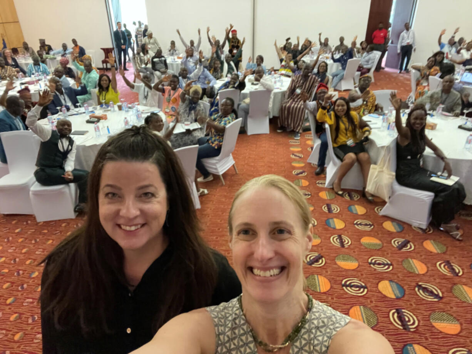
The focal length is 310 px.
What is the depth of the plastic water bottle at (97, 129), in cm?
402.7
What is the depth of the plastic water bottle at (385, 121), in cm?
436.7
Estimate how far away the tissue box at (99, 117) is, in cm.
459.4
